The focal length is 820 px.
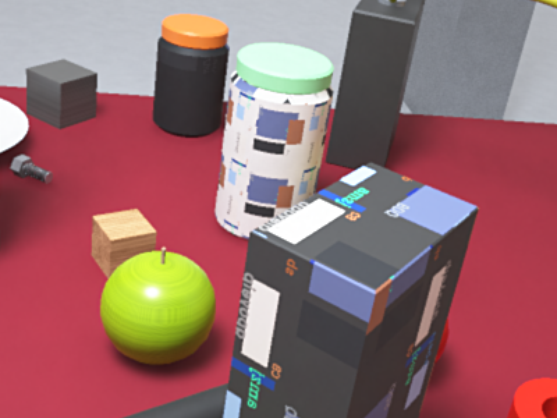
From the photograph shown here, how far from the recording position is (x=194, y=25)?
29.82 inches

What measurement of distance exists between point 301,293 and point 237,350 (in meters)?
0.050

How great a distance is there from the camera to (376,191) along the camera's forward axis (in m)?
0.370

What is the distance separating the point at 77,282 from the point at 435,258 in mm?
300

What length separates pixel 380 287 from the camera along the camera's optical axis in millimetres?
303

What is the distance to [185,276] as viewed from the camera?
0.480 m

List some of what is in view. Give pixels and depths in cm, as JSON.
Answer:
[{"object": "box", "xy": [339, 343], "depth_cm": 31.8}, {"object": "jar", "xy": [191, 75], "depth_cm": 75.3}, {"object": "cube", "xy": [61, 94], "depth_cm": 75.1}]

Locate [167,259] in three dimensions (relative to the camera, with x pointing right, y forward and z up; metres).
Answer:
(-0.065, 0.488, -0.030)

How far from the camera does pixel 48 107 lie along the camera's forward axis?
0.766 m

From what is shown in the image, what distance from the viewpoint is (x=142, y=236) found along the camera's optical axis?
1.861 ft

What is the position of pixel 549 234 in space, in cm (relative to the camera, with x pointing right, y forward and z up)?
(23.8, 71.9, -2.3)

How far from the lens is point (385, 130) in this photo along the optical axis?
2.468ft

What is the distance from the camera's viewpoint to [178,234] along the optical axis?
635 mm
